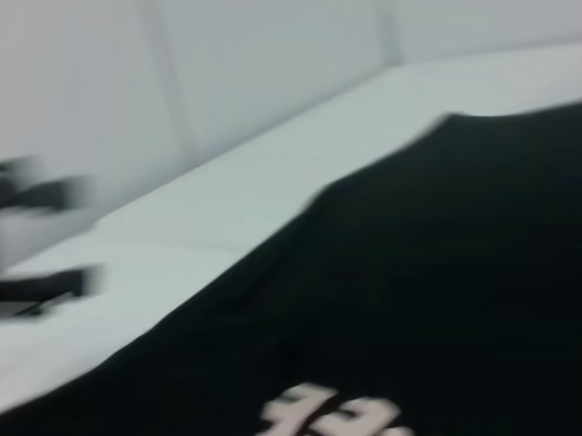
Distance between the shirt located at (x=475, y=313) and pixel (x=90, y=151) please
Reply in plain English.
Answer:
distance from the shirt located at (x=475, y=313) to pixel (x=90, y=151) is roughly 0.565 metres
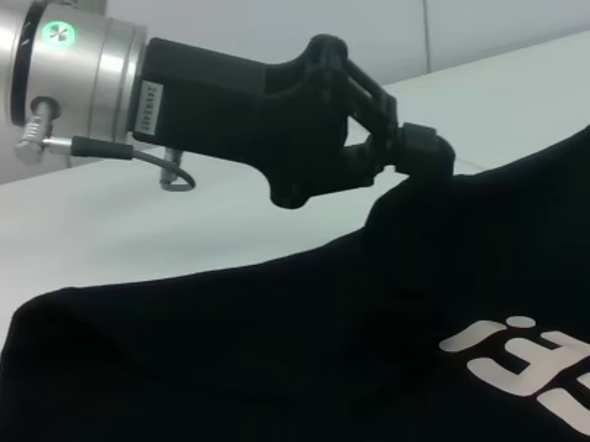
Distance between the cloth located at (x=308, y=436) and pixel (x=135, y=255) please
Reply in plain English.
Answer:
distance from the cloth located at (x=308, y=436) to pixel (x=135, y=255) is roughly 0.247 metres
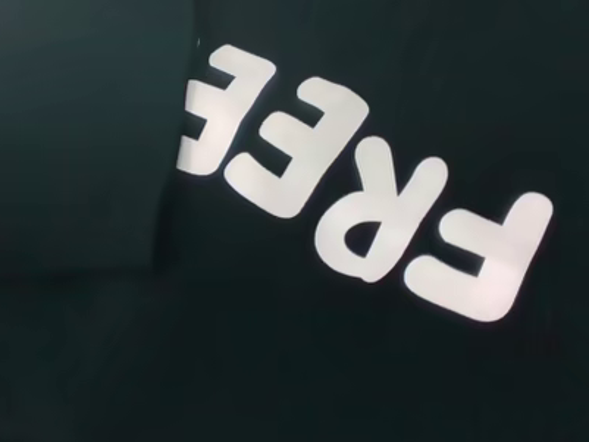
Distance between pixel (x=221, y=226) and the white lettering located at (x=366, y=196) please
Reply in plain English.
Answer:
distance from pixel (x=221, y=226) to the white lettering located at (x=366, y=196) is roughly 0.052 metres
